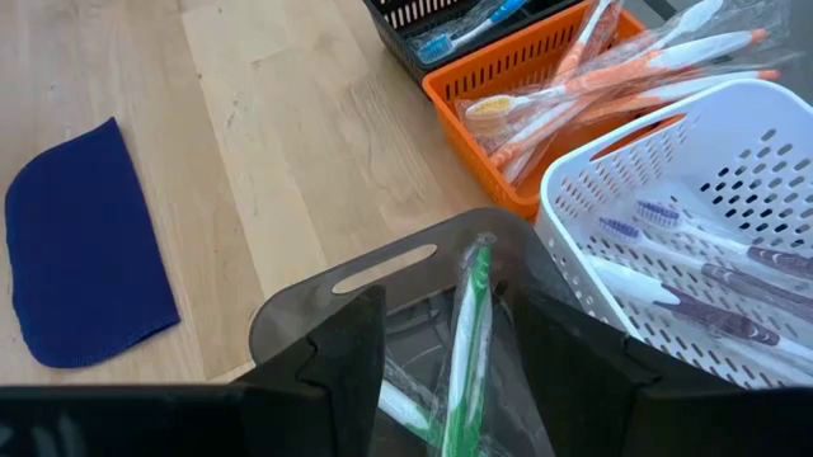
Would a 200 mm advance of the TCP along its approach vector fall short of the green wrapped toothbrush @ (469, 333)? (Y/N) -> N
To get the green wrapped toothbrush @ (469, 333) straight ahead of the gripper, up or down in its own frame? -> down
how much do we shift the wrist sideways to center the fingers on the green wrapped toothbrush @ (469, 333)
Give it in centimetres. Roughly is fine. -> 2 right
